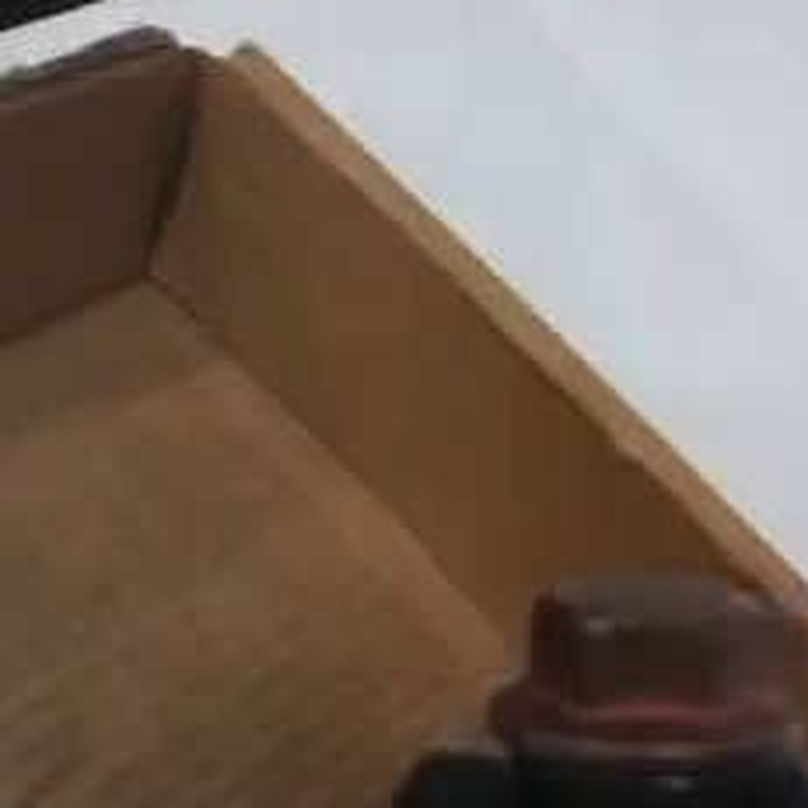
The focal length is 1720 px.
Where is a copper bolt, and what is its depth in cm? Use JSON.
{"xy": [655, 662], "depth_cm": 10.7}
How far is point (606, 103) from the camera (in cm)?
29.5
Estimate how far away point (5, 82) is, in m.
0.20
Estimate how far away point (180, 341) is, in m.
0.23
